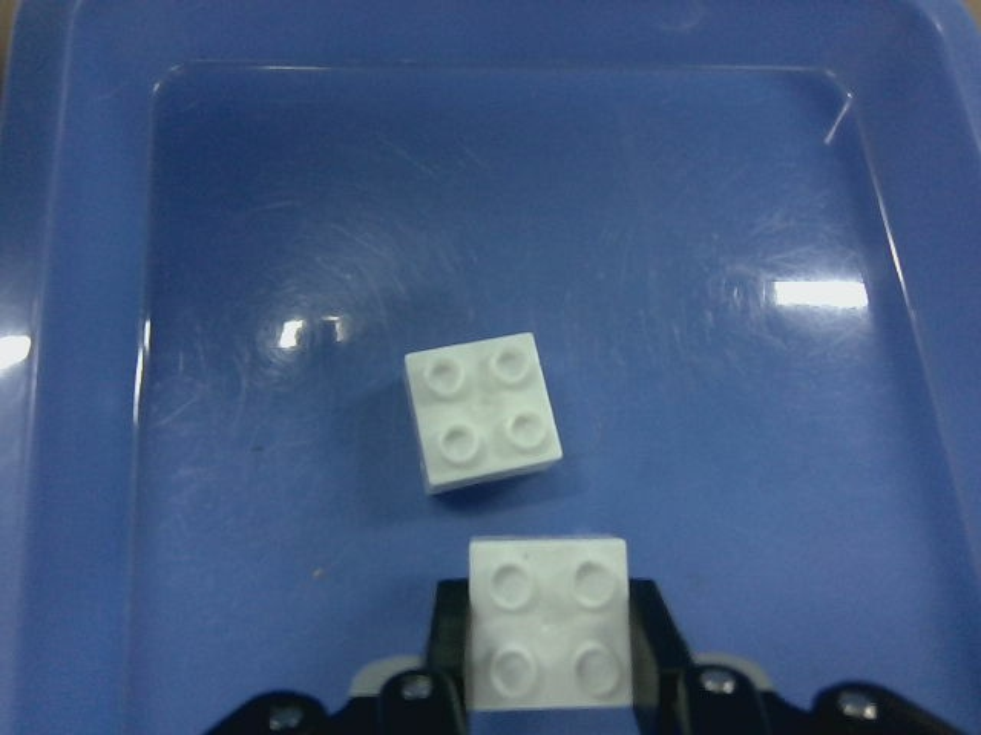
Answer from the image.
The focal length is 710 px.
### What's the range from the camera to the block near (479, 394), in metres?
0.169

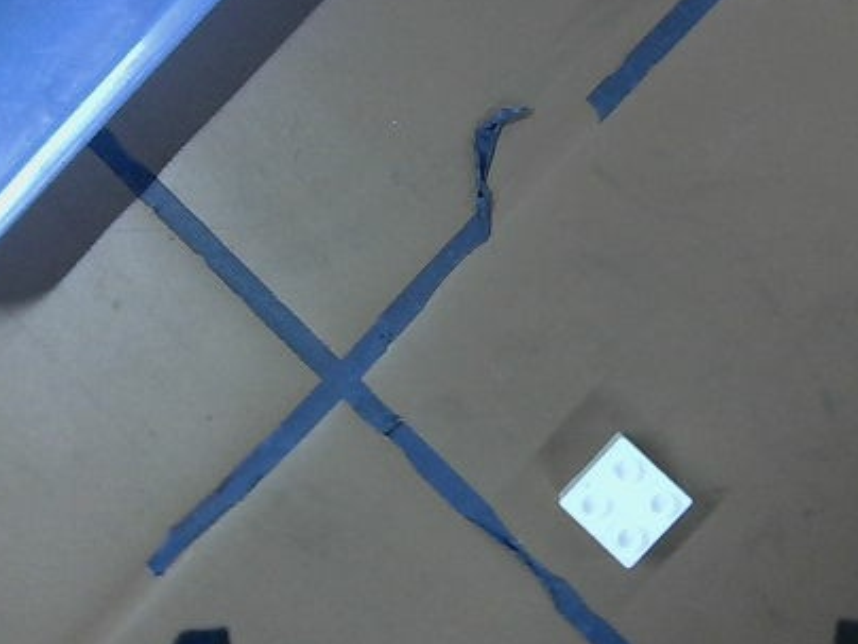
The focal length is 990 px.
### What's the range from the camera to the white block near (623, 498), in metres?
0.336

